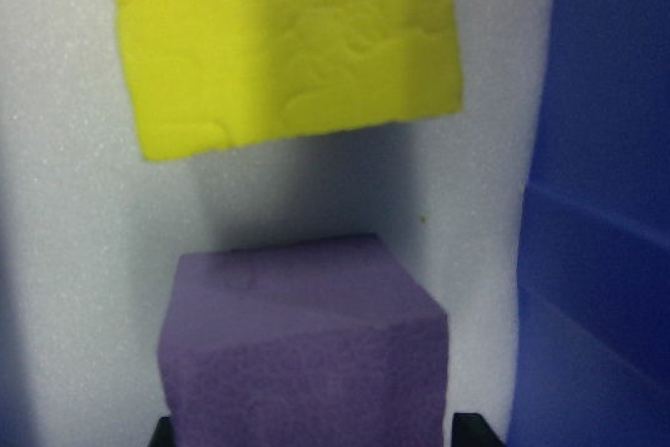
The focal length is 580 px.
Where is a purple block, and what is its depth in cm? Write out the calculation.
Location: (307, 396)
Edges: (164, 390), (447, 384)
Apparent span = sqrt((447 - 164)^2 + (390 - 384)^2) = 283 px
Physical span ≈ 6.2 cm
Depth = focal length * physical span / apparent span = 580 * 6.2 / 283 = 12.7 cm
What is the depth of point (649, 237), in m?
0.132
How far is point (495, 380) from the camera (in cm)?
20.2
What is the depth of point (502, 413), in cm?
20.7
